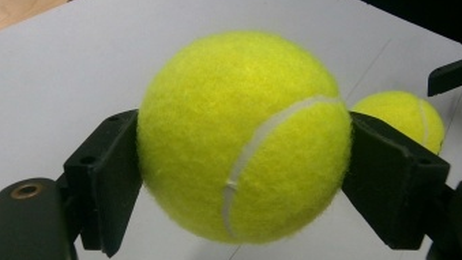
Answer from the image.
The estimated width of the fuzzy yellow-green tennis ball near (245,124) is 6.6 cm.
The distance from the camera to the fuzzy yellow-green tennis ball near (245,124) comes out to 7.7 cm.
